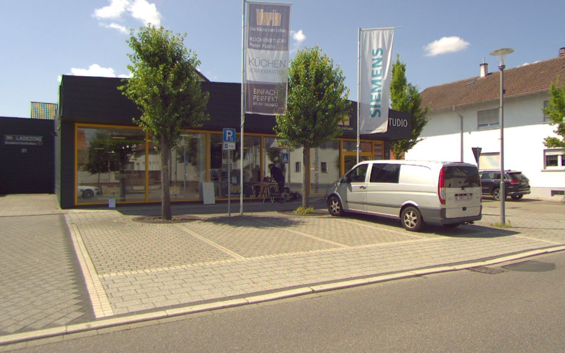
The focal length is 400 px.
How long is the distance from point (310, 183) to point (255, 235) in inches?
429

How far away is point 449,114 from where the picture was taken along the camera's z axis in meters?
31.0

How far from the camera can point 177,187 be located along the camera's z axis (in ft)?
53.4

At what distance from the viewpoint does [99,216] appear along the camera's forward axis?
1116 cm

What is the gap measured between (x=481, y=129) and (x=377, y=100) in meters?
16.9

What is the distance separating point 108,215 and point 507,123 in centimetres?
2609

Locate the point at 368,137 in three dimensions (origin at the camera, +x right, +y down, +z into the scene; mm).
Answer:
(4578, -2020, 21225)

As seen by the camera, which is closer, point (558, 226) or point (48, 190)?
point (558, 226)

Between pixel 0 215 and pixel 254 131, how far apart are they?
32.4ft

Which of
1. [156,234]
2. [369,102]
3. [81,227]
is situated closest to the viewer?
[156,234]

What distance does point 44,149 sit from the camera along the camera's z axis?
2167 centimetres

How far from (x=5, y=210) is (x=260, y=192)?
30.9ft

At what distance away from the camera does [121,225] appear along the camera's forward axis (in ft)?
32.1

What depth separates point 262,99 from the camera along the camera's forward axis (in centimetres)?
1333

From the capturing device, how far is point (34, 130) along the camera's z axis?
21.4 metres

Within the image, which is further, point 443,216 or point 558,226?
point 558,226

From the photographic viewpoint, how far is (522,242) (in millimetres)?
9298

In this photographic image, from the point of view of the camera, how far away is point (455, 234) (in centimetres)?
1000

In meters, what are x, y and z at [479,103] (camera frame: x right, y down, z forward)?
(14.18, -5.03, 28.82)

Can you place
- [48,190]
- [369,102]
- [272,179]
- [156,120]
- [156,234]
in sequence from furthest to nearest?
[48,190], [272,179], [369,102], [156,120], [156,234]

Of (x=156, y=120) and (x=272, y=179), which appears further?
(x=272, y=179)

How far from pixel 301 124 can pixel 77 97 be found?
7.39m

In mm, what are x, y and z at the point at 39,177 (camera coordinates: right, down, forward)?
(-13250, 28, 21555)
